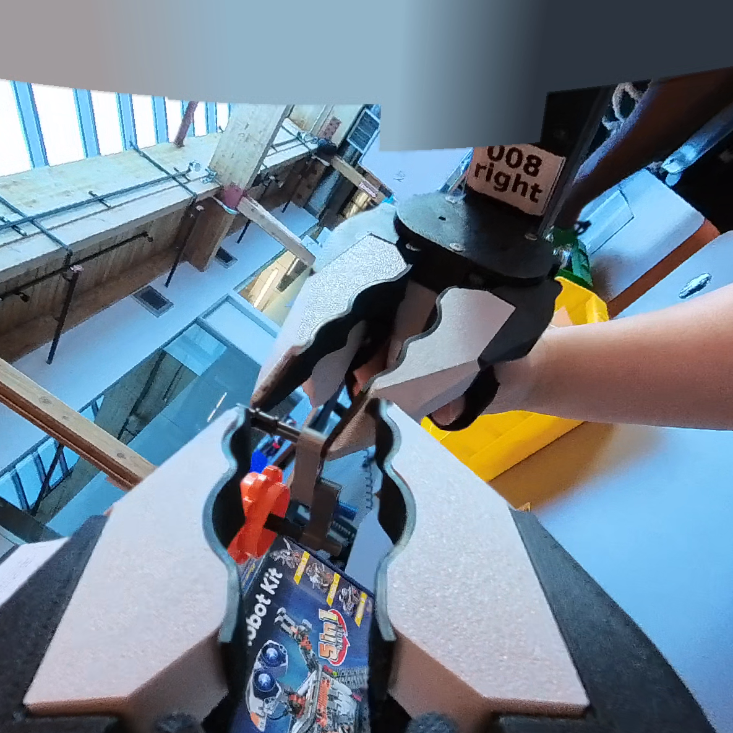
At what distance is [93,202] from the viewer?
504.7 cm

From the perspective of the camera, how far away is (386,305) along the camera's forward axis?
213 millimetres

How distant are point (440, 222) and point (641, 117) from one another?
2.788 feet

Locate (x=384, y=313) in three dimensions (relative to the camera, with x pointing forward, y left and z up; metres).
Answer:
(0.231, -0.006, 0.021)

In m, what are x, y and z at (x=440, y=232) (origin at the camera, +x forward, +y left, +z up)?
(0.228, -0.029, 0.053)

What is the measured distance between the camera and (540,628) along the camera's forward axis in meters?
0.069

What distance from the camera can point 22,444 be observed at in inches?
162.47

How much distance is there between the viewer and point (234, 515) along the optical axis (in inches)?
3.92

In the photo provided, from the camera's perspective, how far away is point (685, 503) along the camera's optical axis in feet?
1.420

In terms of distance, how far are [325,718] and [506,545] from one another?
479 mm

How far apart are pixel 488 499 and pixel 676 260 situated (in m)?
0.827

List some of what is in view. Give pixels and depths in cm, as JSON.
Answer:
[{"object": "diagonal wooden brace", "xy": [38, 401], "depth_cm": 310.2}]

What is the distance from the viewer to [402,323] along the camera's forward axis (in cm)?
23.8

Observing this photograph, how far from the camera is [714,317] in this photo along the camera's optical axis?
32.2cm

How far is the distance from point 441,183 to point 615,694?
4127mm
